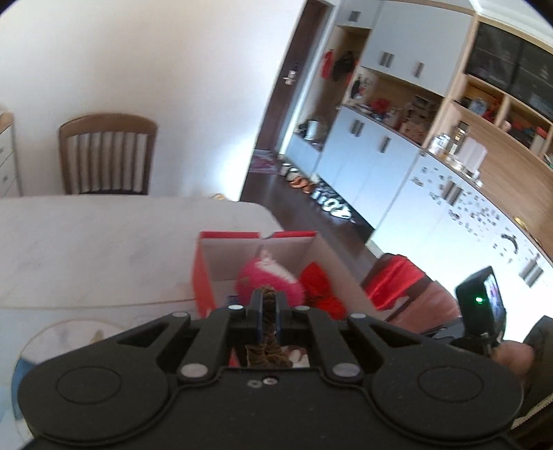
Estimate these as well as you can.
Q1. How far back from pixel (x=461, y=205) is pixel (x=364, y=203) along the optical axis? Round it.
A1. 0.8 m.

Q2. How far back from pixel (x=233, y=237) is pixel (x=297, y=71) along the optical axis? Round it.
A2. 2.2 m.

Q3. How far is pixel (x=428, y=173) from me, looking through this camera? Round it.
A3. 1.6 m.

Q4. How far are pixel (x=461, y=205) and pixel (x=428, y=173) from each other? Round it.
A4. 0.3 m.

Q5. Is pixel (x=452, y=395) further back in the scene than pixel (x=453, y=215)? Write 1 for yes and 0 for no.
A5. 0

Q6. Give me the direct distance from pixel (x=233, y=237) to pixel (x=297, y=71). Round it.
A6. 2.9 m.

